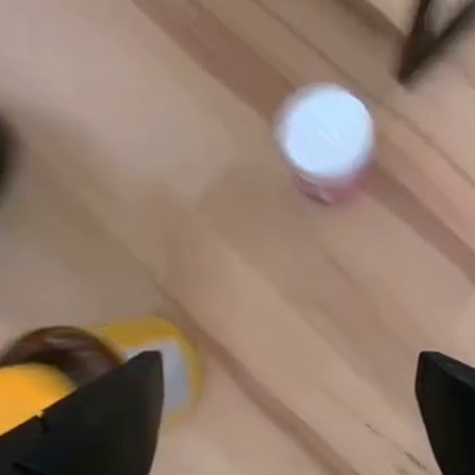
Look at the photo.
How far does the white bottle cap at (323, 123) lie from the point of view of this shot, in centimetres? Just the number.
21.4
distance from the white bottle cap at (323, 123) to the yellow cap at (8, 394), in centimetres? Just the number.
16.1
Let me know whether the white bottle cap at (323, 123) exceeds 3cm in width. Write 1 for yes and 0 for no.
1
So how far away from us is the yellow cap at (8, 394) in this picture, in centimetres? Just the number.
17.5
